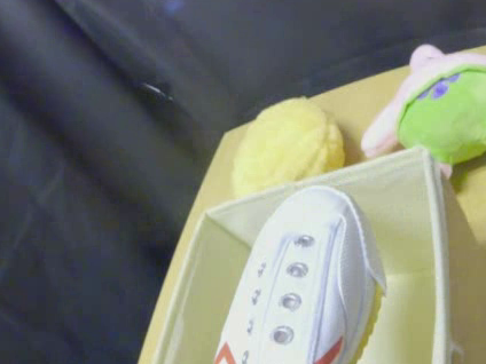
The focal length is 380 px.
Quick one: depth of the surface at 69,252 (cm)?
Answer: 71.6 cm or so.
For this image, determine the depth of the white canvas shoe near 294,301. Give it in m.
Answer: 0.142 m, roughly.
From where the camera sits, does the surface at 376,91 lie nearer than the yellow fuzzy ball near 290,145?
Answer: no
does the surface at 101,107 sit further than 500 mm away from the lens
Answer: yes
